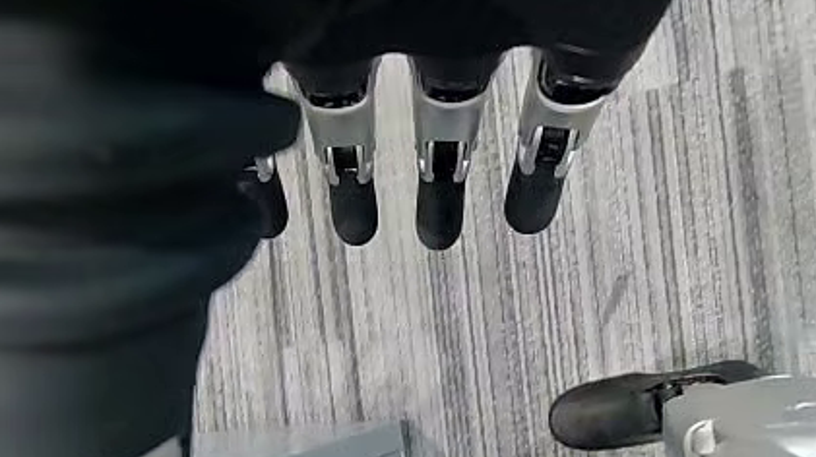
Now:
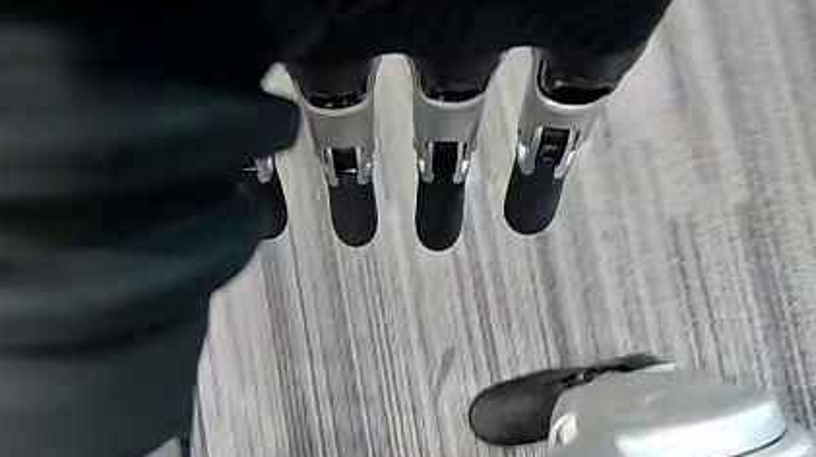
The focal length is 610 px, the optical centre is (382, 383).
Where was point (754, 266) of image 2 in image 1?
out of view
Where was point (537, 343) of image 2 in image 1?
[728, 272]
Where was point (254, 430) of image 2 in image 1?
[405, 354]
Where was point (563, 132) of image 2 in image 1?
on the gripper
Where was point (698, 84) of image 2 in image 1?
out of view
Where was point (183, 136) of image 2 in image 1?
on the gripper
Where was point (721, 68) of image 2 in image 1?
out of view
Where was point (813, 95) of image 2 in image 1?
out of view
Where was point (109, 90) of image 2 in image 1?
on the gripper
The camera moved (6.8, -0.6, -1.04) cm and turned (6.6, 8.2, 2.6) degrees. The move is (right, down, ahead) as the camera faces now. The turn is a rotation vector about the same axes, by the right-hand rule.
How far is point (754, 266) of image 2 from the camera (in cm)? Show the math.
Same point in image 1: out of view, so can't triangulate
Depth ≈ 56.0 cm
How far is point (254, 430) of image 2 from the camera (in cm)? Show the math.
Same point in image 1: (405, 354)
Lens distortion: small
Without the rotation = (405, 354) rotated by (-6.6, -8.2, -2.6) degrees = (318, 425)
Disparity in x = 318 - 254 = 64 px
Pixels from centre = 318 - 382 = -64 px
Depth = (focal length · move right - pixels from centre · move ahead) / disparity = (610 · 6.8 - (-64) · (-1.04)) / 64 = (4148 - 66.56) / 64 = 4081.44 / 64 = 63.8 cm
